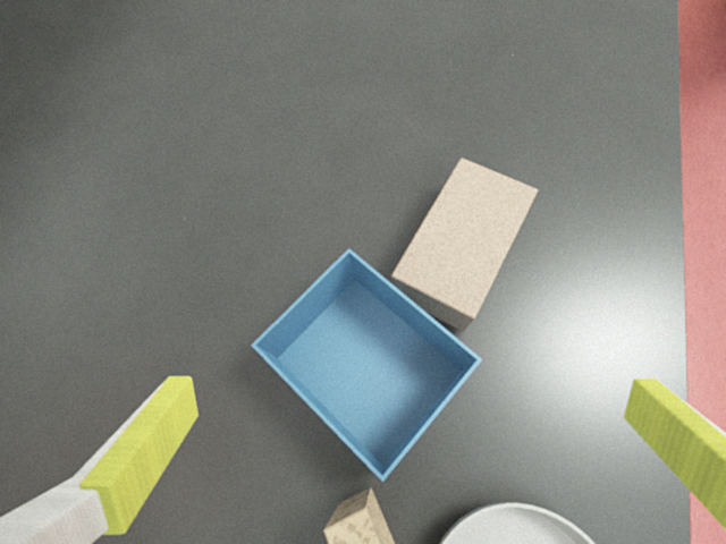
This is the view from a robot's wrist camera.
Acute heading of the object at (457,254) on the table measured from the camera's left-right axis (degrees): 60
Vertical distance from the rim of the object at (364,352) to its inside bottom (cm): 4.7
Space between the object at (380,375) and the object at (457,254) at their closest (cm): 0.7
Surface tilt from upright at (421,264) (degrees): 90
